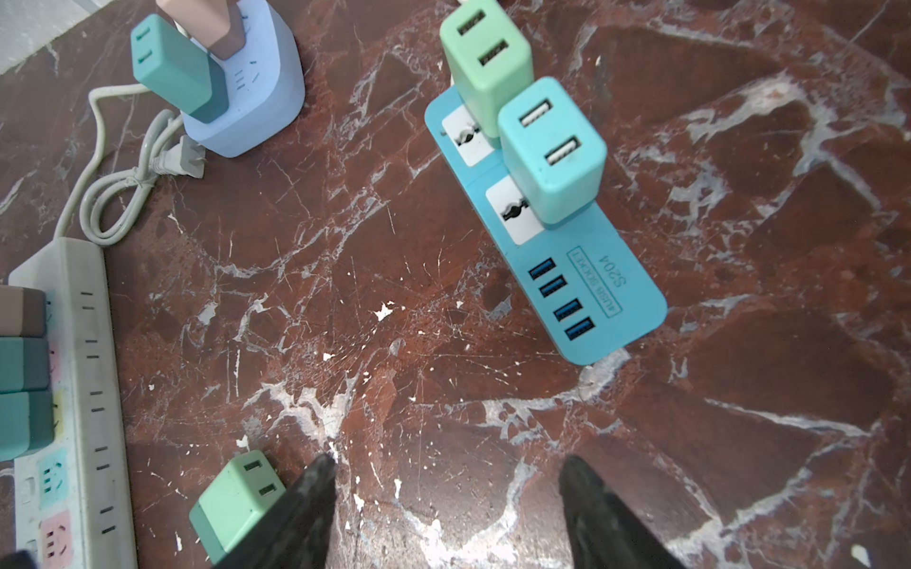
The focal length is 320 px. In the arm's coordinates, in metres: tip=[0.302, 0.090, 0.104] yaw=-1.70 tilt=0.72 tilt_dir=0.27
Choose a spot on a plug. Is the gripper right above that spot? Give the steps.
Plug: pixel (236, 503)
Going straight down, the gripper lands at: (493, 411)
Offset right in the picture ≈ -0.154 m
Offset up in the picture ≈ -0.053 m
Picture right, in the arm's axes = (cos(yaw), sin(yaw)) = (cos(-1.70), sin(-1.70)) = (-0.129, -0.992)
Picture up, in the arm's axes = (-sin(yaw), cos(yaw)) = (0.992, -0.129)
Move = offset right · picture right + offset up · picture up = -0.154 · (-0.129, -0.992) + (-0.053) · (0.992, -0.129) = (-0.033, 0.160) m
Target = tip + move = (0.302, 0.090) + (-0.033, 0.160) = (0.269, 0.250) m
Distance to move = √((-0.033)² + 0.160²) = 0.163 m
Lined up (within 0.02 m)? 0.163 ≥ 0.02, so no
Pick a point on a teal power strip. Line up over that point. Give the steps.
Teal power strip: pixel (567, 256)
Going straight down, the gripper lands at: (493, 411)
Offset right in the picture ≈ 0.043 m
Offset up in the picture ≈ 0.072 m
Picture right, in the arm's axes = (cos(yaw), sin(yaw)) = (cos(-1.70), sin(-1.70)) = (-0.129, -0.992)
Picture up, in the arm's axes = (-sin(yaw), cos(yaw)) = (0.992, -0.129)
Move = offset right · picture right + offset up · picture up = 0.043 · (-0.129, -0.992) + 0.072 · (0.992, -0.129) = (0.066, -0.052) m
Target = tip + move = (0.302, 0.090) + (0.066, -0.052) = (0.368, 0.038) m
Distance to move = √(0.066² + (-0.052)²) = 0.084 m
Lined up before moving (within 0.02 m)? 0.084 ≥ 0.02, so no
